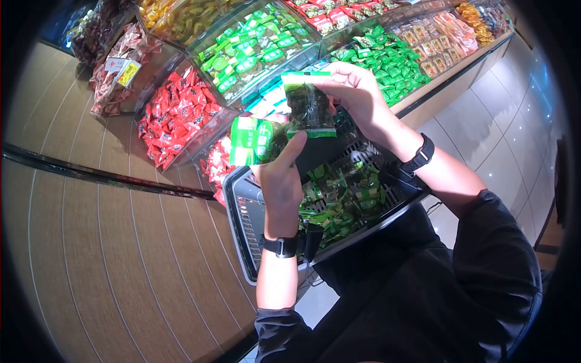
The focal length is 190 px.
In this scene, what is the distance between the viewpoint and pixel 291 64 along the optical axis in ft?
1.535

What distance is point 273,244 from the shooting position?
28.8cm

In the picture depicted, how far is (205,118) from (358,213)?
0.507m

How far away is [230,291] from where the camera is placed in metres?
0.468

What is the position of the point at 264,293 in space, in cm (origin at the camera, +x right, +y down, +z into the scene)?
(-3.8, 21.1, 30.6)

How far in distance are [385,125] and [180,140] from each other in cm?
48.7

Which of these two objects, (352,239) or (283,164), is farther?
(352,239)

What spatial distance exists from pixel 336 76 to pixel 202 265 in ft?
1.789

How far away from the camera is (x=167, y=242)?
0.395 meters

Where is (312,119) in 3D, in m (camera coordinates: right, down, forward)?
(0.037, -0.084, 0.238)

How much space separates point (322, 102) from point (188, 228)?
0.486 metres

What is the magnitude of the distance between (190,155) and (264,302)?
1.804 feet

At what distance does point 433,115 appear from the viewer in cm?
88.6

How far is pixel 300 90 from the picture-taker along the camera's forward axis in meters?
0.236

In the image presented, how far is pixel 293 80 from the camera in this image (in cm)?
22.8

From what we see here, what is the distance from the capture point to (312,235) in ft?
1.004

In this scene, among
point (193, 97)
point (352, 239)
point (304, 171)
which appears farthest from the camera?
point (304, 171)

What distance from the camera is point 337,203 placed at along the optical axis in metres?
0.574

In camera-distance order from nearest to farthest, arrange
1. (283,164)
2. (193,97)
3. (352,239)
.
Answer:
(283,164), (352,239), (193,97)

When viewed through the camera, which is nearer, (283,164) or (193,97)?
(283,164)

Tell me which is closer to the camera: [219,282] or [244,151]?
[244,151]

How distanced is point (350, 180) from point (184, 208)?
0.538 m

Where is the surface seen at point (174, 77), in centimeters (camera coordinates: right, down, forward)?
(-31.2, -29.6, 39.6)
